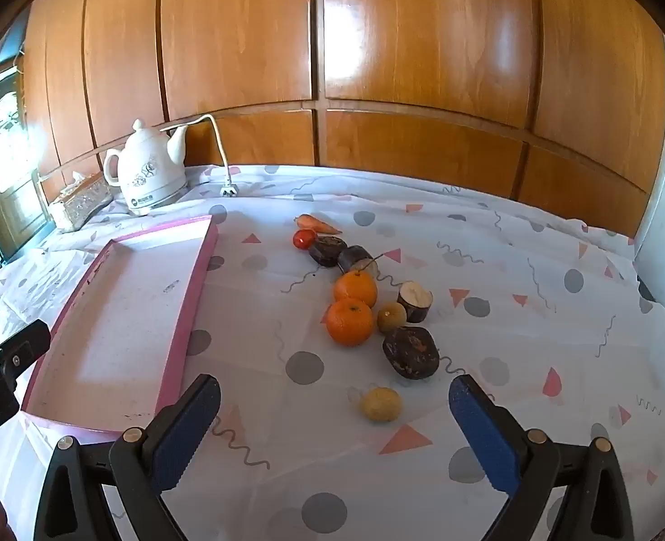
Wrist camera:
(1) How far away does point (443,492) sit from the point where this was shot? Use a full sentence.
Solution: The camera is separated from point (443,492) by 0.125 metres.
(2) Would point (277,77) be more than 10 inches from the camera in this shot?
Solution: yes
